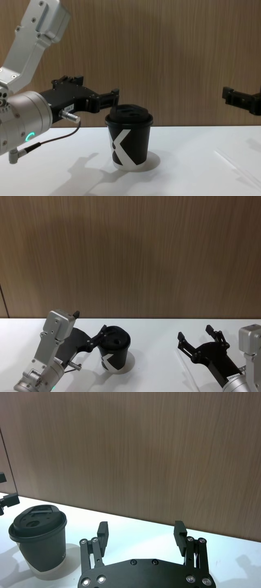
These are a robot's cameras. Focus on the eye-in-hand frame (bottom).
(1) The cup near (38, 543) length?
(1) 2.5 cm (2) 5.5 cm (3) 12.0 cm
Solution: (3) 12.0 cm
